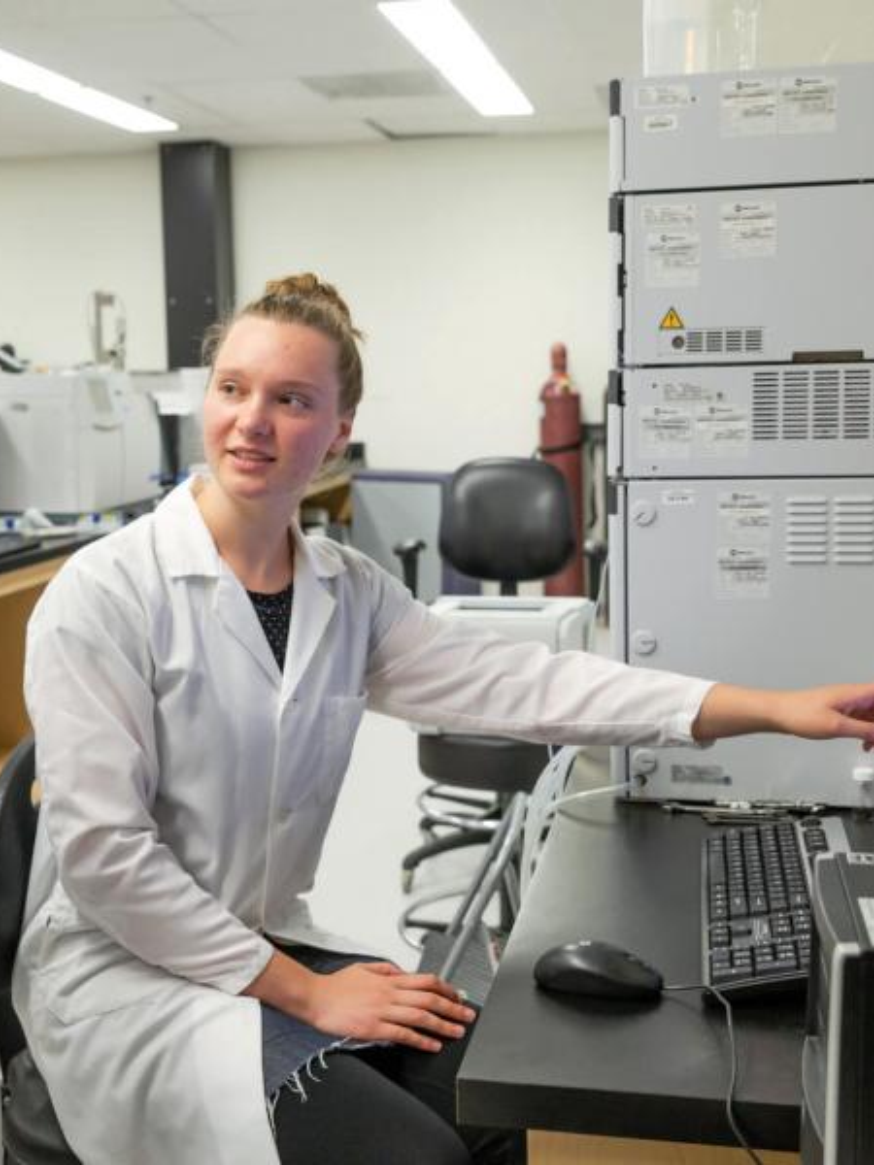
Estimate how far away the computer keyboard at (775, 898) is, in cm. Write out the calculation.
Endpoints: (767, 819), (767, 994)
Actual span: about 16.3 cm
Span in the image = 994 - 819 = 175 px
Focal length: about 1400 px
Distance from the camera = focal length * actual span / span in the image = 1400 * 16.3 / 175 = 130.4 cm
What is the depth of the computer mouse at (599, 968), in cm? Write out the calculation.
Endpoints: (533, 966), (664, 978)
Actual span: about 11.1 cm
Span in the image = sqrt((664 - 533)^2 + (978 - 966)^2) = 132 px
Distance from the camera = focal length * actual span / span in the image = 1400 * 11.1 / 132 = 117.7 cm
